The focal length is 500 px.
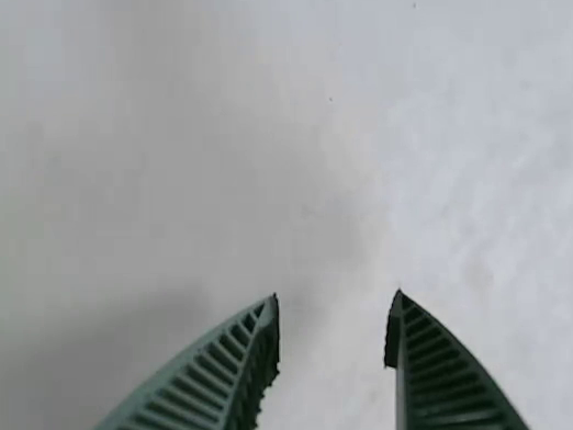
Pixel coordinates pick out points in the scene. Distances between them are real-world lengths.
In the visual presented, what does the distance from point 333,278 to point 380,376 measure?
0.032 metres

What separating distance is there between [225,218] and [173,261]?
2.0 cm

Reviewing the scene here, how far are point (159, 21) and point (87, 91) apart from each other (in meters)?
0.030

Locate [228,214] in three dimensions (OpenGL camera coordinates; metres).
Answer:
(-0.017, 0.000, -0.148)

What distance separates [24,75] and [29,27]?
1.4 cm

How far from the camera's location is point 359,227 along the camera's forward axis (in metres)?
0.144

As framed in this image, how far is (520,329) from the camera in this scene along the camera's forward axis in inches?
5.63

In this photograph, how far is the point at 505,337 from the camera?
14.3 centimetres

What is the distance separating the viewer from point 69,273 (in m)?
0.152

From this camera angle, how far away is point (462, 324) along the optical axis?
14.4 centimetres

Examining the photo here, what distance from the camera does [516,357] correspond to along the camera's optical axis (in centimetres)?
14.4

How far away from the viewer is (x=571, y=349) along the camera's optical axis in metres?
0.143

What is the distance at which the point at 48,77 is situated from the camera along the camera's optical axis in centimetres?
15.0

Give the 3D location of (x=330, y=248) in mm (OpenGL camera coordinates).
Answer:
(13, -10, -146)

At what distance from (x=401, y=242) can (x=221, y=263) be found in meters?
0.053

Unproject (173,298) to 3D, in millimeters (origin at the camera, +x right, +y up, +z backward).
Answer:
(-34, -25, -151)

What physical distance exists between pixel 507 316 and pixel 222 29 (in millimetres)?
116

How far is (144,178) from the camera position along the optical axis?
0.149 metres
